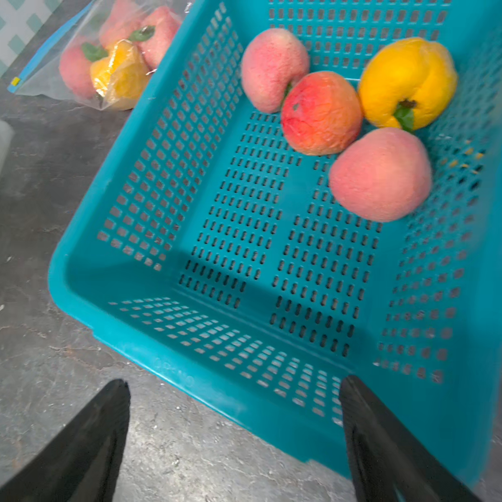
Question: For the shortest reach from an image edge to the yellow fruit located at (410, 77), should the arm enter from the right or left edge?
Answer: Right.

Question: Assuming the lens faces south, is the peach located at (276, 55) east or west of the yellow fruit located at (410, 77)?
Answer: East.

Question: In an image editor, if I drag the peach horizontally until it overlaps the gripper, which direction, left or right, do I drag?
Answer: Left.

